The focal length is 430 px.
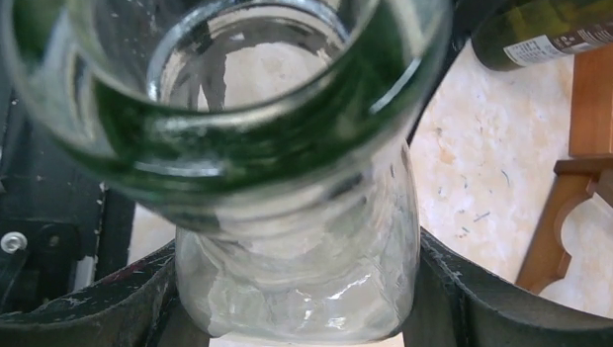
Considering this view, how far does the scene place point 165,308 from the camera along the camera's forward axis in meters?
0.096

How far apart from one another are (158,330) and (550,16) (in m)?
0.391

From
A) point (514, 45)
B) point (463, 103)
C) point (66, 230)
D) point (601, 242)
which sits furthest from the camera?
point (601, 242)

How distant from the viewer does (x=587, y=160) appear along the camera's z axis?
456mm

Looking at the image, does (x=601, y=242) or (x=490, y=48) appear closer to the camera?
(x=490, y=48)

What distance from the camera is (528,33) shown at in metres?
0.373

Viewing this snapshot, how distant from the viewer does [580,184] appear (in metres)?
0.455

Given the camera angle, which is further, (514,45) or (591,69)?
(591,69)

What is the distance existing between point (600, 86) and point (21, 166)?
0.560 m

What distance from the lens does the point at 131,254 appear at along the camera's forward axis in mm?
312

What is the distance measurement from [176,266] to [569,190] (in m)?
0.482

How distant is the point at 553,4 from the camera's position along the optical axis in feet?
1.142

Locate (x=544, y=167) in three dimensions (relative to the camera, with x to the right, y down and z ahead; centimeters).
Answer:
(27.3, -0.7, 47.8)

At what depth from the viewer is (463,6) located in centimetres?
15.7

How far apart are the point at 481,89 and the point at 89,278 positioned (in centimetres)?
39.7

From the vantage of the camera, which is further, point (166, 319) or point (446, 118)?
point (446, 118)

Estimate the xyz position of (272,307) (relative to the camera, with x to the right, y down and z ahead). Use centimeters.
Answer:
(-0.8, 3.2, 10.2)

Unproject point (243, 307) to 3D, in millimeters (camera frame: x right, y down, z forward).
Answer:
(-15, 32, 103)

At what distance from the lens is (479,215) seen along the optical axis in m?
0.437

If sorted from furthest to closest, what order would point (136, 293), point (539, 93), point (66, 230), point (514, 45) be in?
point (539, 93) → point (514, 45) → point (66, 230) → point (136, 293)

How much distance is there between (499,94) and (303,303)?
42.4 cm

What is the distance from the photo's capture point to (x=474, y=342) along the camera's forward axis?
80mm

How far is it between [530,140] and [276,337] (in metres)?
0.457
